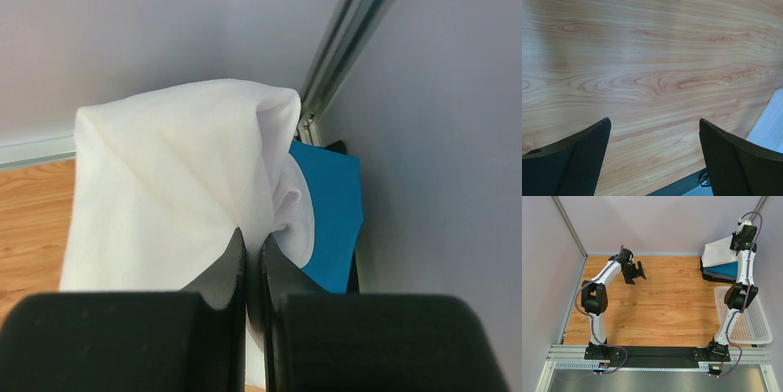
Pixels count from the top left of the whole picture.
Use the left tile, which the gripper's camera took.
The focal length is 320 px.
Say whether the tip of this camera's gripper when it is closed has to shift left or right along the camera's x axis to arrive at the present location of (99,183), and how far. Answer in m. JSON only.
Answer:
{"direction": "left", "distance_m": 0.087}

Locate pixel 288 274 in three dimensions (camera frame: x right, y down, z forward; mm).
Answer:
(9, 23, 91)

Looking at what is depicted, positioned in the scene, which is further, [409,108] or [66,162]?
[66,162]

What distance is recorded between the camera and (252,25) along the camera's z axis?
0.897 ft

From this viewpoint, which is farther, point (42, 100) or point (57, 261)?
point (57, 261)

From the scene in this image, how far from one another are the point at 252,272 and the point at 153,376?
0.262 feet

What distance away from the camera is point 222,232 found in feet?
0.51

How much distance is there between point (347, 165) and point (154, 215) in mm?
194

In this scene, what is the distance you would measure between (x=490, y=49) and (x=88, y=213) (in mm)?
242

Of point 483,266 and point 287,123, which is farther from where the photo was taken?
point 483,266

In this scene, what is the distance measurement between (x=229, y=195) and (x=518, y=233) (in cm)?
16.4

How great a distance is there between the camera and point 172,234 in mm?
167

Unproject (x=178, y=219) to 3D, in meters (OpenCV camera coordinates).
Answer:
(-0.040, 0.013, 0.163)

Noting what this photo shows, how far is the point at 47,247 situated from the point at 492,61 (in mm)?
444

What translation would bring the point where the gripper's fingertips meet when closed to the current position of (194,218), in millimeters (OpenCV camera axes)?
(-31, -8, 10)

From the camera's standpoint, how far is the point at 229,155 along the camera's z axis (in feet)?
0.44

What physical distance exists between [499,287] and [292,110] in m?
0.18

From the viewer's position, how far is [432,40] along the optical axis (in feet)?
0.69

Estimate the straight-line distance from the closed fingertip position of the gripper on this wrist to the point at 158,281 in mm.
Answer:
65

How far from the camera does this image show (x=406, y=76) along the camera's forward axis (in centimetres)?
24.3

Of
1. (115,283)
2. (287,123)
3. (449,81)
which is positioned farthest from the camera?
(449,81)

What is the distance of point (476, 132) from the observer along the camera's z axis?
189 millimetres

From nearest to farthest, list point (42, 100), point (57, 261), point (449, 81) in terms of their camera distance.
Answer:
point (449, 81) → point (42, 100) → point (57, 261)

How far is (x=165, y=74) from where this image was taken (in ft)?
1.03

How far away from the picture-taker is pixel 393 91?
0.864ft

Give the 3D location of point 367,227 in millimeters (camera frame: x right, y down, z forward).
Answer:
(124, 37, 357)

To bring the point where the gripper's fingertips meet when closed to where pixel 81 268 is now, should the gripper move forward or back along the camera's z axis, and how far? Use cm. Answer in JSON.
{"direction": "forward", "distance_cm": 3.8}
